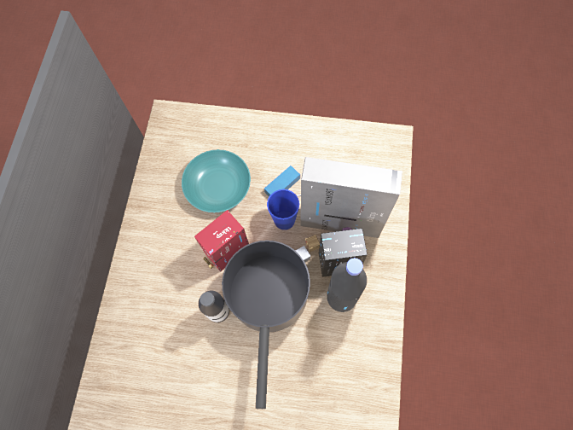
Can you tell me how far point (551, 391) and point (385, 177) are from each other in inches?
57.23

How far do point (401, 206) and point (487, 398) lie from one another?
1078mm

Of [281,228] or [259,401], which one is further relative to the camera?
[281,228]

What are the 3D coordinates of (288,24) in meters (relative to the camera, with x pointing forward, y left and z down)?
(2.576, -0.012, -0.994)

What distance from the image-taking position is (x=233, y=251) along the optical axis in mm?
1195

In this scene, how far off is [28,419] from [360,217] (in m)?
0.911

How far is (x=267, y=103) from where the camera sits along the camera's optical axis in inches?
94.89

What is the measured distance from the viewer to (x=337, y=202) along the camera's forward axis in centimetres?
109.4

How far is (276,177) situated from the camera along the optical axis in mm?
1303

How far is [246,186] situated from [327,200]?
284 mm

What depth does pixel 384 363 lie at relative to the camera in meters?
1.160

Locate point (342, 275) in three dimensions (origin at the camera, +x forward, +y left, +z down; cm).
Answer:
(100.1, -11.4, 12.2)

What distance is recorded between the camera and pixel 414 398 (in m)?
1.923

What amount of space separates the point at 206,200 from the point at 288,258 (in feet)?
0.895

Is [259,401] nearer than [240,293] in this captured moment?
Yes

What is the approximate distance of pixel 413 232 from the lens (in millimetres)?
2161

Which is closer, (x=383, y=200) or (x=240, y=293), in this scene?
(x=383, y=200)

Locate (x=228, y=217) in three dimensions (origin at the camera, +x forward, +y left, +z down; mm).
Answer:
(1137, 132, 5)

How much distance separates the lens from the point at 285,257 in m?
1.235

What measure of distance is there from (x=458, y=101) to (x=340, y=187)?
64.14 inches

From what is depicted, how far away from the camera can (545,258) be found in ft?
6.907
